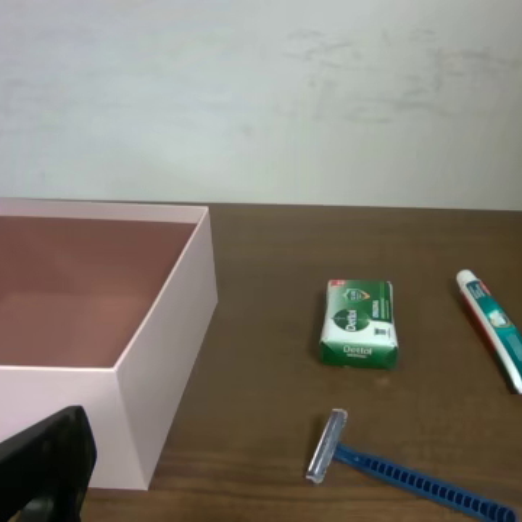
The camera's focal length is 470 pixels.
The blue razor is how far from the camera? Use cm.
27.0 cm
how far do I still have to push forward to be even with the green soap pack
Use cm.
22.1 cm
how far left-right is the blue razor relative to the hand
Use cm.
right: 4.7 cm
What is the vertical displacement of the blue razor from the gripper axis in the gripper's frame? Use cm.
down: 15.6 cm
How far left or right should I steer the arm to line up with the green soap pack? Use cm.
right: 2.9 cm
